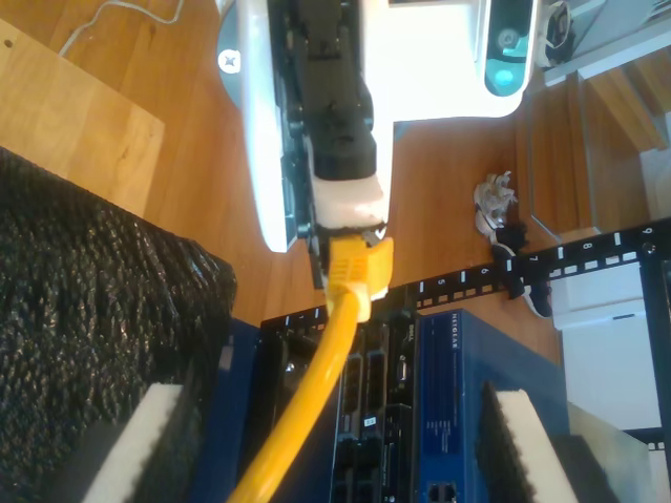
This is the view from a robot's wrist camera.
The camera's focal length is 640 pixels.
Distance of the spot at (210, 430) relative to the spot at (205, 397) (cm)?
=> 6.1 centimeters
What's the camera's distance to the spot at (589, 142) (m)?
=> 3.167 meters
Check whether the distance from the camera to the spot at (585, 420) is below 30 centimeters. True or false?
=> false
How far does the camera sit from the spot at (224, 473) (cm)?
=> 64.7 centimeters
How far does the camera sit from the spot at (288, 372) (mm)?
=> 698 millimeters
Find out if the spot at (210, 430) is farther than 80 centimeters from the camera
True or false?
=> false
